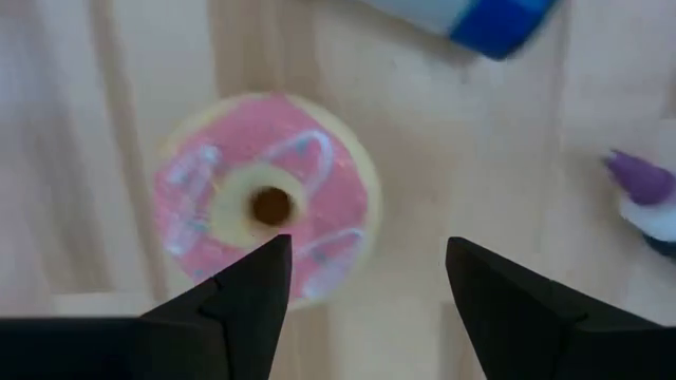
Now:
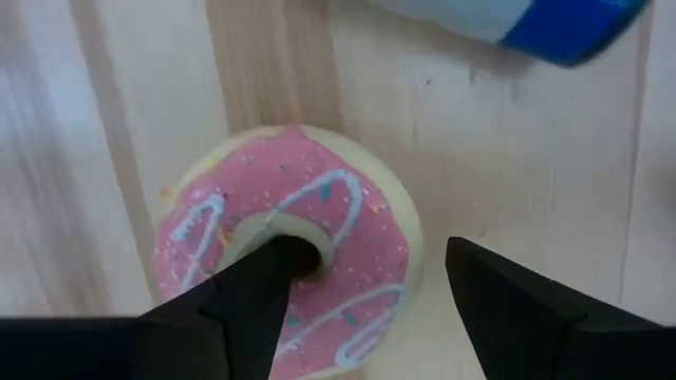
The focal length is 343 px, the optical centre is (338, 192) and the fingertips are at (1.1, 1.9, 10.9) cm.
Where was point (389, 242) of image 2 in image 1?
[353, 193]
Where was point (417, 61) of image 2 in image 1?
[384, 48]
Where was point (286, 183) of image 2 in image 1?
[269, 139]
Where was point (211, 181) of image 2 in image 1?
[206, 134]
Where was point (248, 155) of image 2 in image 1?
[239, 114]
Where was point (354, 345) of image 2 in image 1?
[320, 278]
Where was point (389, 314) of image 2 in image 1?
[350, 252]
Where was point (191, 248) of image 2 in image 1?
[185, 189]
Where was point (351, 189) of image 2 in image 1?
[323, 147]
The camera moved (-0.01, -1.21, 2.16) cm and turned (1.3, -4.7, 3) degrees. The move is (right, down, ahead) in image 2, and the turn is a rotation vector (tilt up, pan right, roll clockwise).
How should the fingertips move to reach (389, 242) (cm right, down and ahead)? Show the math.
Same point in image 1: (353, 193)
Lens distortion: small
Without the rotation = (353, 193) rotated by (-1.3, 4.7, -3) degrees = (382, 199)
Parallax in y = 199 - 242 = -43 px
Pixels from centre = 199 - 192 = 7 px
Depth = (focal length * move down - pixels from centre * move ahead) / parallax = (343 * (-1.21) - 7 * 2.16) / (-43) = (-415.03 - 15.12) / (-43) = -430.15 / (-43) = 10.0 cm
Right of the camera = (x - centre x) * depth / focal length = (389 - 338) * 10.0 / 343 = 1.5 cm
Down from the camera = (y - centre y) * depth / focal length = (242 - 192) * 10.0 / 343 = 1.5 cm
From the fingertips = (right, down, depth) - fingertips = (1.5, 1.5, 10.0) - (1.1, 1.9, 10.9) = (0.4, -0.4, -0.9) cm
Between the fingers? yes
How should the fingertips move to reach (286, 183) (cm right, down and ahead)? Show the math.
Same point in image 1: (269, 139)
Lens distortion: small
Without the rotation = (269, 139) rotated by (-1.3, 4.7, -3) degrees = (296, 150)
Parallax in y = 150 - 183 = -33 px
Pixels from centre = 150 - 192 = -42 px
Depth = (focal length * move down - pixels from centre * move ahead) / parallax = (343 * (-1.21) - (-42) * 2.16) / (-33) = (-415.03 - (-90.72)) / (-33) = -324.31 / (-33) = 9.8 cm
Right of the camera = (x - centre x) * depth / focal length = (286 - 338) * 9.8 / 343 = -1.5 cm
Down from the camera = (y - centre y) * depth / focal length = (183 - 192) * 9.8 / 343 = -0.3 cm
From the fingertips = (right, down, depth) - fingertips = (-1.5, -0.3, 9.8) - (1.1, 1.9, 10.9) = (-2.6, -2.2, -1.1) cm
Between the fingers? no
